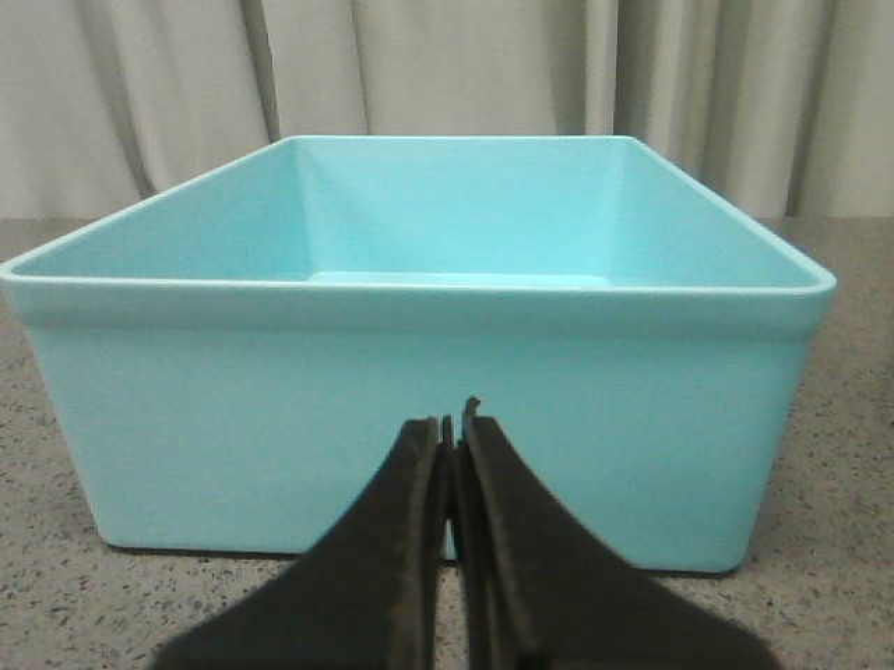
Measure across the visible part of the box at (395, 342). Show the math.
Real size ≈ 21.7 cm
Endpoints: (27, 327), (803, 359)
Apparent size = √((803 − 27)² + (359 − 327)²) = 777 px
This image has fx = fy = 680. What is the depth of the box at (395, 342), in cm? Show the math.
Distance = focal length × real size ÷ apparent size = 680 × 21.7 ÷ 777 = 19.0 cm
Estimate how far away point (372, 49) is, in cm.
64.1
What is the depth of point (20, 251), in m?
0.58
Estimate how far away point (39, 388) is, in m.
0.35
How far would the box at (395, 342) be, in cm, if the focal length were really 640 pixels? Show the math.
Distance = focal length × real size ÷ apparent size = 640 × 21.7 ÷ 777 = 17.9 cm
